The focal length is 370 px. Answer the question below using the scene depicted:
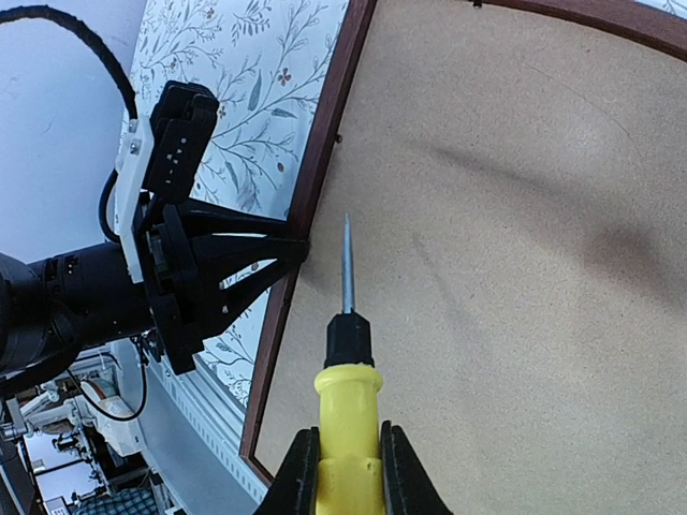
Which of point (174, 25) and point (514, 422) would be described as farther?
point (174, 25)

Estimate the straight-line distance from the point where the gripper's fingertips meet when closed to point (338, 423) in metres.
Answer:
0.02

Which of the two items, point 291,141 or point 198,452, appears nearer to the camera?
point 291,141

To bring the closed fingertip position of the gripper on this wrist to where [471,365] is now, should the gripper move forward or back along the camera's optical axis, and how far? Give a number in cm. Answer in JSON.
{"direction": "forward", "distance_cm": 8.0}

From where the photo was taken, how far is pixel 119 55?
490 mm

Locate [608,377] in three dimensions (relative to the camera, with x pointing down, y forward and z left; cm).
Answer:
(5.4, 12.9, -11.8)

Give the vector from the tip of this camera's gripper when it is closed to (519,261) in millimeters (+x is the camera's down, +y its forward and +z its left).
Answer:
(-50, 60, -77)

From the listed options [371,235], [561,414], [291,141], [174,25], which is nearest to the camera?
[561,414]

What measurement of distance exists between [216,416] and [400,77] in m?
0.40

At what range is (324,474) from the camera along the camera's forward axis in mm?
75

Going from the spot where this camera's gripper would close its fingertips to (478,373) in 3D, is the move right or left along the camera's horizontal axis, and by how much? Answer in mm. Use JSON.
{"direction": "right", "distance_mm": 66}

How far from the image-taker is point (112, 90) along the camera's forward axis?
518 mm

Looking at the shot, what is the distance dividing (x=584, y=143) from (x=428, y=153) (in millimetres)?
77

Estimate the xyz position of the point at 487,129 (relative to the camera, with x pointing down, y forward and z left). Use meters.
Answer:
(-0.059, 0.154, -0.066)

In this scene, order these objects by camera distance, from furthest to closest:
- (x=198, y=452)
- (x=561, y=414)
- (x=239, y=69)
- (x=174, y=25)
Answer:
1. (x=198, y=452)
2. (x=174, y=25)
3. (x=239, y=69)
4. (x=561, y=414)

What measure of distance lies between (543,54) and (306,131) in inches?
6.25

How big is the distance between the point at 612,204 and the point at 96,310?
9.75 inches

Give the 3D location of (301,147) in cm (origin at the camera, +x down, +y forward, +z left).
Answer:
(-7.5, 24.4, 3.1)

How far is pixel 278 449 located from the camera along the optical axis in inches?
11.69

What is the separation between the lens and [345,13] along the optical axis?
0.672 ft

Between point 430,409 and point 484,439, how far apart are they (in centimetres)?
3.6

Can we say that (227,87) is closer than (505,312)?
No

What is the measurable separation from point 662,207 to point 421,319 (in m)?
0.13

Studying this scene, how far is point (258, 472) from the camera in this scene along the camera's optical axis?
0.33 meters

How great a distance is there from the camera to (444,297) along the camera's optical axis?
180 mm

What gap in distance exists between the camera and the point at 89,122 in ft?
1.69

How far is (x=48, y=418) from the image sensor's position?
3.123 feet
